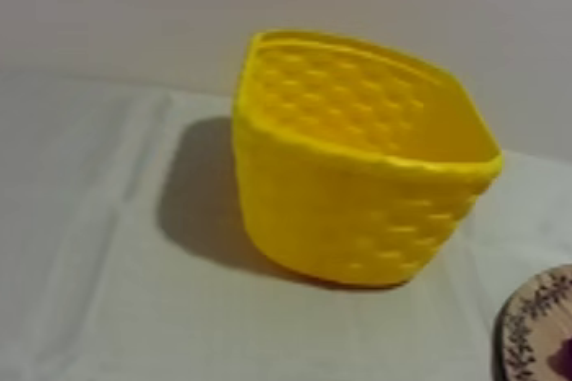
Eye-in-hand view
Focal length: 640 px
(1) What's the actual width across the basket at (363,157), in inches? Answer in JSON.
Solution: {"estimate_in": 6.5}
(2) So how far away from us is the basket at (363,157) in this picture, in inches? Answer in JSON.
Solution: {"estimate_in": 14.7}
